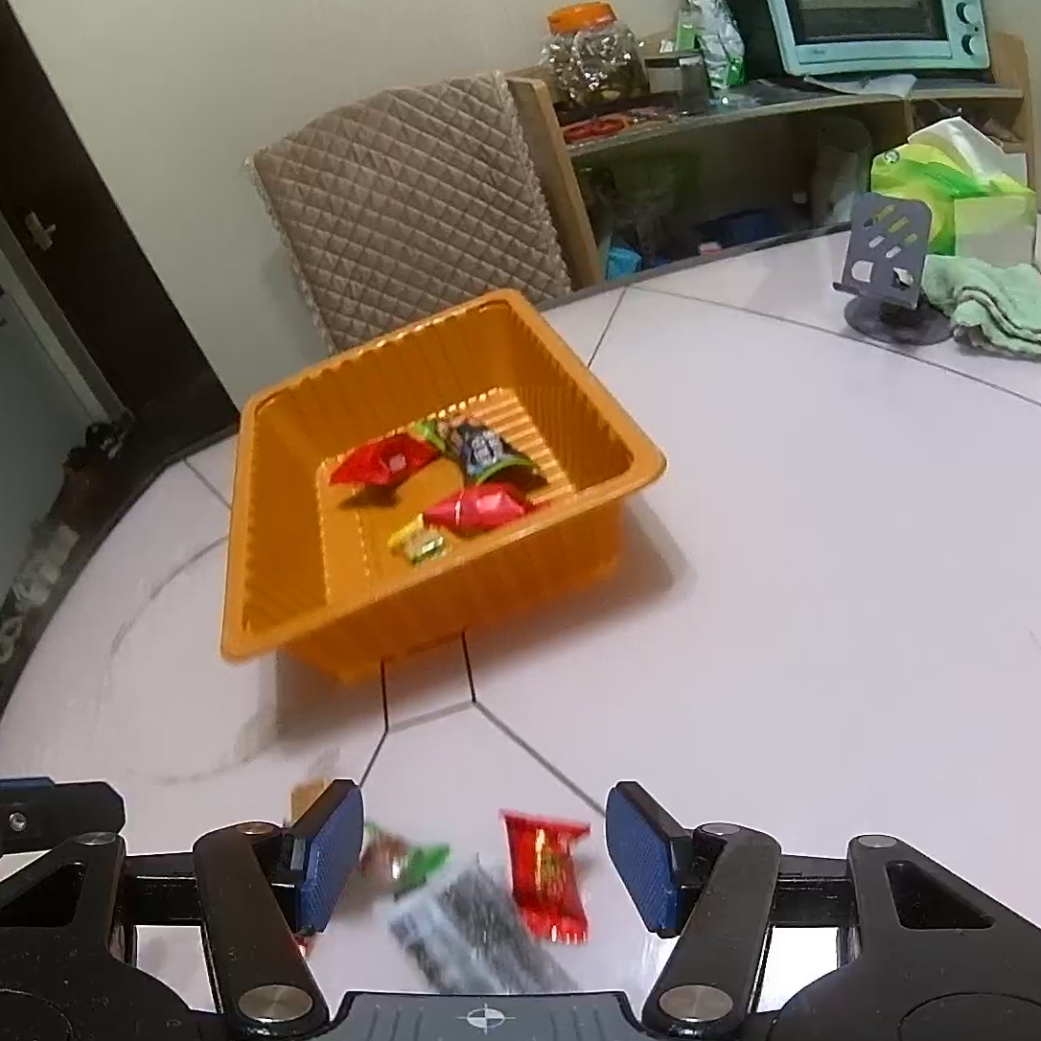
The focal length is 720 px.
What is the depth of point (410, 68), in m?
1.003
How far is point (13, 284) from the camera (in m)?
2.312
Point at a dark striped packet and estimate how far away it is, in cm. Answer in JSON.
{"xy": [468, 931], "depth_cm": 23.8}
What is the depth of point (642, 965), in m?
0.233
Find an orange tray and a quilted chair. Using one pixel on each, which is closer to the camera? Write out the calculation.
Orange tray: pixel (257, 575), depth ≈ 35.9 cm
Quilted chair: pixel (410, 212), depth ≈ 101.2 cm
Comparison: 35.9 < 101.2
Answer: orange tray
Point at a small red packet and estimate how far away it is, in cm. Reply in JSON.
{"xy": [545, 871], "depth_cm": 24.8}
